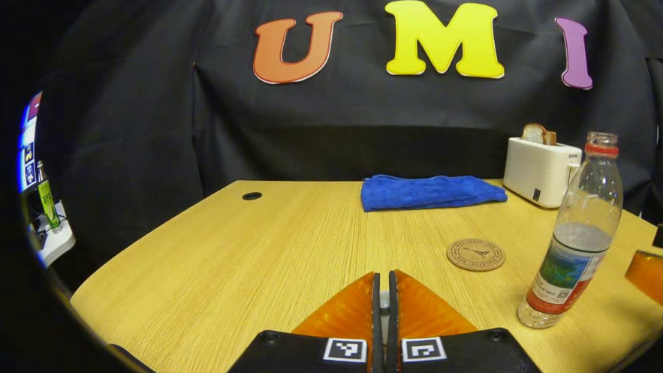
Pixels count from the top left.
Need to know if point (429, 183) is further from the camera than point (192, 187). True or false? -> false
Please tell me the depth of point (546, 260) as seen from the camera. In inches, please. -> approximately 4.9 inches
In this picture, how far from the camera is point (250, 228) (inches)? -> approximately 17.0 inches
Report the depth value at point (366, 29). In inches, please. -> approximately 22.3 inches
